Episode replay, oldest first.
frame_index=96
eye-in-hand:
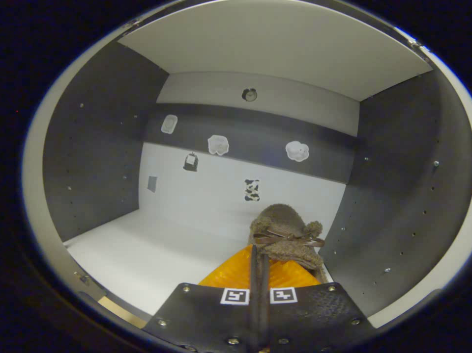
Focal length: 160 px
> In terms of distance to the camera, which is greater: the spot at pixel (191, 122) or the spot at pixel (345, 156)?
The spot at pixel (191, 122) is more distant.
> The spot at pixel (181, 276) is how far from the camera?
It's about 20.0 centimeters away.
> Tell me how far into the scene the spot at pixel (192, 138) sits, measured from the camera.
Somewhere near 32.8 centimeters.
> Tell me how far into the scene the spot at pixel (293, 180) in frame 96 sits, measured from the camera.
Looks like 30.2 centimeters.
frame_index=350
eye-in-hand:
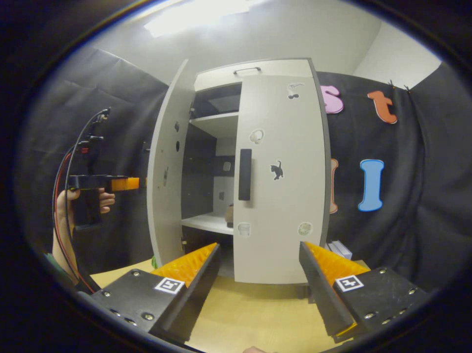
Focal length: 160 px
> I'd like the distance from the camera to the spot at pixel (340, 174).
Close to 67.0 centimeters.
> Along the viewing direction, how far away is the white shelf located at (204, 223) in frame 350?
58.0 centimeters.
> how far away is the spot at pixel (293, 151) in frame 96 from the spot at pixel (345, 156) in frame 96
About 11.8 centimeters, straight-line.
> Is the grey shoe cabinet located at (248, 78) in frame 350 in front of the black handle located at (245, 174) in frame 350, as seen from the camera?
Nope.
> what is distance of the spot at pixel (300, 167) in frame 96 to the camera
Estimated at 29.5 centimeters.
